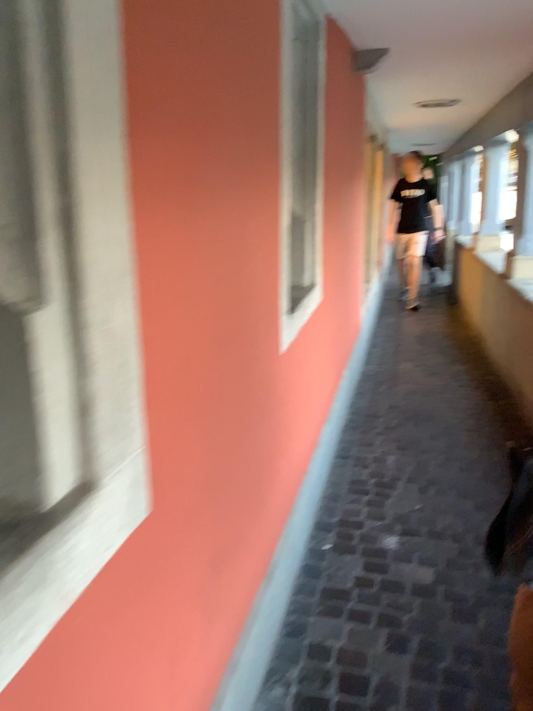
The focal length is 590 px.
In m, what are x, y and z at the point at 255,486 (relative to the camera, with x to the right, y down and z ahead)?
(-0.03, 0.38, 1.63)

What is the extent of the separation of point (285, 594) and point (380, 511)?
74cm

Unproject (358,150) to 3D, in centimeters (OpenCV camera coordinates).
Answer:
(56, -119, 355)

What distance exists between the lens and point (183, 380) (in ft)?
3.47

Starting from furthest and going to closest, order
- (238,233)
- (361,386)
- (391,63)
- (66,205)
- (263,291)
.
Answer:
(361,386), (391,63), (263,291), (238,233), (66,205)

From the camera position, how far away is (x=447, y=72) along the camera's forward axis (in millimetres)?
3836

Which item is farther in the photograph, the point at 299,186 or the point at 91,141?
the point at 299,186

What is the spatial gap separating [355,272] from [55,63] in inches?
132

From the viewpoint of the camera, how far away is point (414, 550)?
7.56 feet

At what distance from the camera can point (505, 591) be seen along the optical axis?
2008 millimetres

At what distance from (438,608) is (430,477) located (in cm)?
97

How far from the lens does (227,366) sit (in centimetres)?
129

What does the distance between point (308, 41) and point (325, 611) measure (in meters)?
2.08

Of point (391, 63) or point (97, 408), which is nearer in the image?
point (97, 408)

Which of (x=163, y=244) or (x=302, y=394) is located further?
(x=302, y=394)

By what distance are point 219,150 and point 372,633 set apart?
1.55 meters

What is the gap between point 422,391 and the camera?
414cm

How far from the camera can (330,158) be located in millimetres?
3287

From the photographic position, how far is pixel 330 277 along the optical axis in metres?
3.38

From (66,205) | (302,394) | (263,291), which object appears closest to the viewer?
(66,205)

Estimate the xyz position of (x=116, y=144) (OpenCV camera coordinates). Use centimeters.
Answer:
(-19, -27, 77)

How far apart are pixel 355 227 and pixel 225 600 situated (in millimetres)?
2727

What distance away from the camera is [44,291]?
0.69 meters
